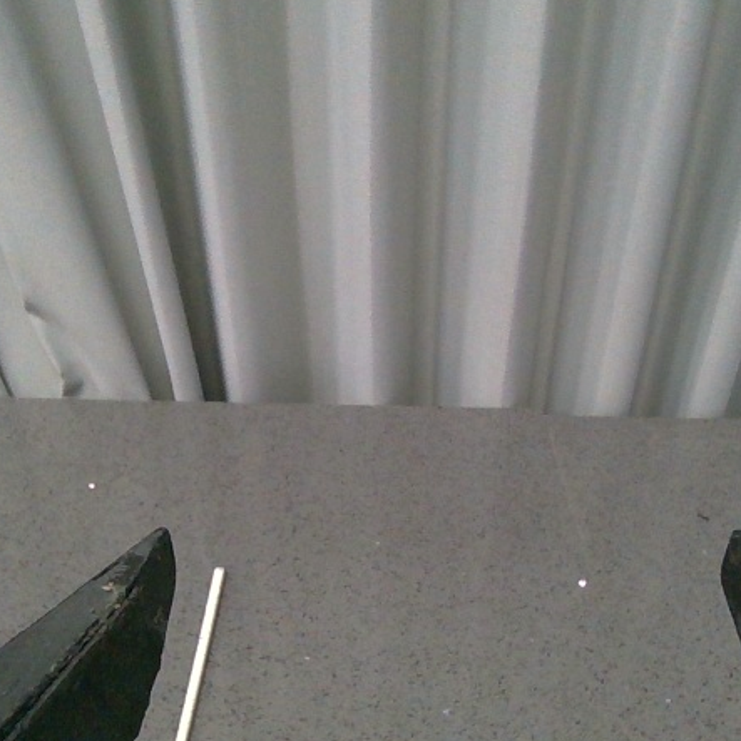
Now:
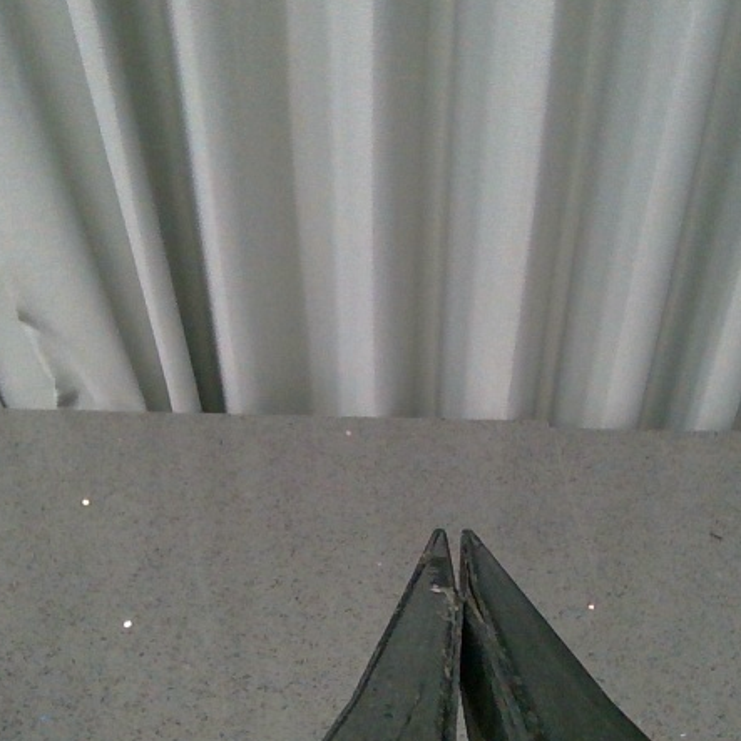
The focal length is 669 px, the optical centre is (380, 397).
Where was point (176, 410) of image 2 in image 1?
[179, 399]
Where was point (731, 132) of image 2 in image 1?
[719, 126]
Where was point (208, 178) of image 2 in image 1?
[210, 170]
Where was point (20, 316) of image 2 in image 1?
[27, 307]
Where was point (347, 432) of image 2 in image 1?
[345, 419]
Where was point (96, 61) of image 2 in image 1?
[102, 56]
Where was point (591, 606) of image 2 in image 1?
[581, 582]
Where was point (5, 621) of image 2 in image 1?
[16, 597]
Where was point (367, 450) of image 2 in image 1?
[365, 436]
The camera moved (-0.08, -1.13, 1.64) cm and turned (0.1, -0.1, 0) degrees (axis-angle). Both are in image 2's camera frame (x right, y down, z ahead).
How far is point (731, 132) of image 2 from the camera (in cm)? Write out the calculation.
Same point in image 1: (719, 126)
Lens distortion: small
Without the rotation = (719, 126) rotated by (-0.1, 0.1, 0) degrees = (720, 127)
Disparity in x = 720 - 731 = -11 px
Pixels from centre = 720 - 380 = 340 px
Depth = (focal length * move right - pixels from centre * move ahead) / disparity = (669 * (-0.08) - 340 * 1.64) / (-11) = (-53.52 - 557.6) / (-11) = -611.12 / (-11) = 55.6 cm
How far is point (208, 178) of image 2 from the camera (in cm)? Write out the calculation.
Same point in image 1: (210, 170)
Lens distortion: small
Without the rotation = (210, 170) rotated by (-0.1, 0.1, 0) degrees = (211, 171)
Disparity in y = 171 - 178 = -7 px, too small to triangulate
Depth by eye ≈ 56.2 cm
